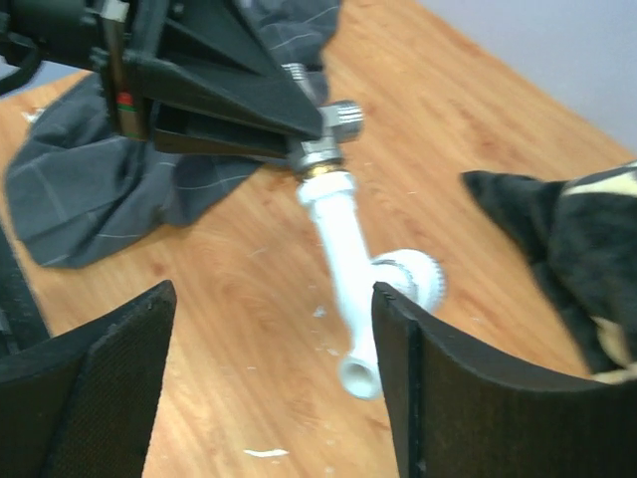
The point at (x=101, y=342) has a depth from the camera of 8.9 centimetres.
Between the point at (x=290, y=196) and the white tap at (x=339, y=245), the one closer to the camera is the white tap at (x=339, y=245).
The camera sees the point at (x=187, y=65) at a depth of 17.3 centimetres.
